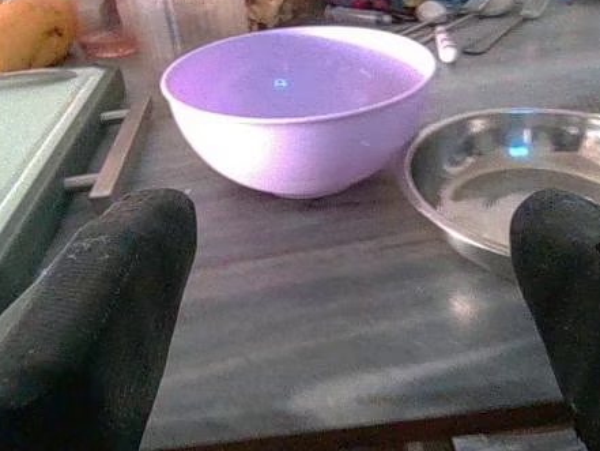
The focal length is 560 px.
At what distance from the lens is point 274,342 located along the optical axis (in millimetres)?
216

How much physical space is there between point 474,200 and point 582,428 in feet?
0.643

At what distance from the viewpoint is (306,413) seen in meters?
0.194

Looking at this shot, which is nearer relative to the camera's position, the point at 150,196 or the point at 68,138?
the point at 150,196

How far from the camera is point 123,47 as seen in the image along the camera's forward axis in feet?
1.724

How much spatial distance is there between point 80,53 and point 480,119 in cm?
41.6

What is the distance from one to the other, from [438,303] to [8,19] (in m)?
0.454

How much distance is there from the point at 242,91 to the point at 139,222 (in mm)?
260

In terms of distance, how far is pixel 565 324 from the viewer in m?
0.082

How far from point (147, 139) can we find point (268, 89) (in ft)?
0.303

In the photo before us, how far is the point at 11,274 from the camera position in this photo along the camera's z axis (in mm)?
242

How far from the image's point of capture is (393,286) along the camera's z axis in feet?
0.766

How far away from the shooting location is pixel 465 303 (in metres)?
0.223

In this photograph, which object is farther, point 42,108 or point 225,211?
point 42,108

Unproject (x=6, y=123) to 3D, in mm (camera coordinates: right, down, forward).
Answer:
(-195, -68, 367)

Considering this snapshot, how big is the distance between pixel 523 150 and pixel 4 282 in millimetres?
254

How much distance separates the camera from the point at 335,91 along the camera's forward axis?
12.98 inches

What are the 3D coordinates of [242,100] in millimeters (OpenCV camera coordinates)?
(-34, -75, 328)

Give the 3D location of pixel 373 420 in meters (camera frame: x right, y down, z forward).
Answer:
(0.025, 0.066, 0.192)

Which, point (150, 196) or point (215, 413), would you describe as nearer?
point (150, 196)

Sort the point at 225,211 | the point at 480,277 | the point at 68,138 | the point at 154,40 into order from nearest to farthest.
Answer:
the point at 480,277, the point at 225,211, the point at 68,138, the point at 154,40

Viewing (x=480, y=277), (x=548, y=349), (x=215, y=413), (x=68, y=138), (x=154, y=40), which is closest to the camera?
(x=548, y=349)

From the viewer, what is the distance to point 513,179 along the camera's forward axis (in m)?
0.275
